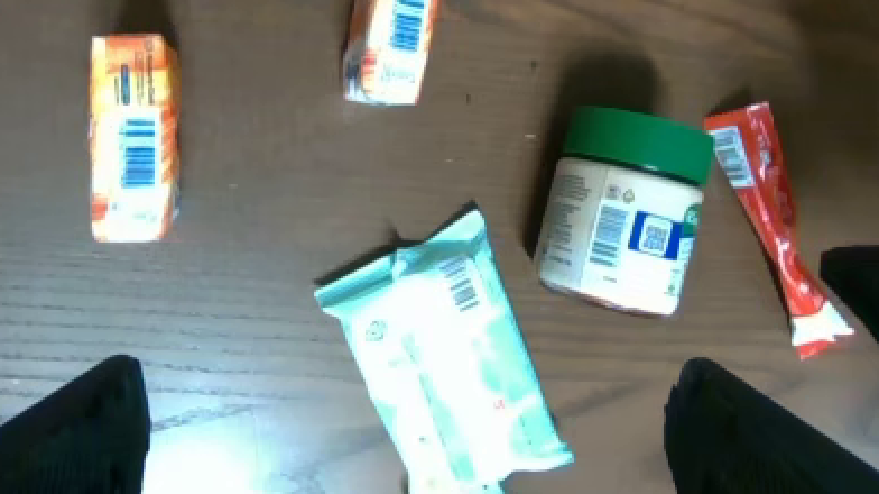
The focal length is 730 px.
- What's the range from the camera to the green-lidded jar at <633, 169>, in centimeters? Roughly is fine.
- approx. 31 centimeters
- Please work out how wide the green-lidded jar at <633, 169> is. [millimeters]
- approx. 63 millimeters
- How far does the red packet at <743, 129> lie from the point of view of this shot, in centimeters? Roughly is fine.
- approx. 38 centimeters
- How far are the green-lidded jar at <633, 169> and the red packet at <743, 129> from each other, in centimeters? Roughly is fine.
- approx. 11 centimeters
